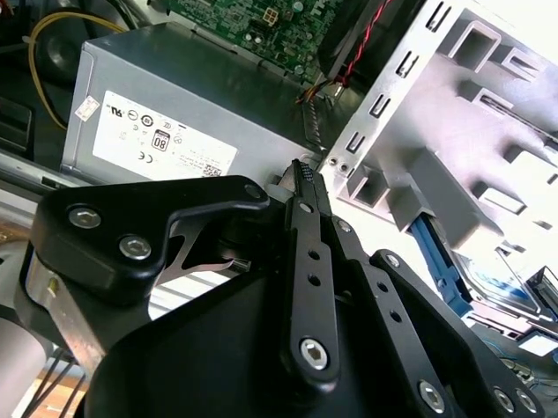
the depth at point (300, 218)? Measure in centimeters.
11.3
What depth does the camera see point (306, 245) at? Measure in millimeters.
97
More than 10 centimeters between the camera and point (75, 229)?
no
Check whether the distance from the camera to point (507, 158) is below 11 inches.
no
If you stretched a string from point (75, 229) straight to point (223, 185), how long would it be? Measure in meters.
0.047
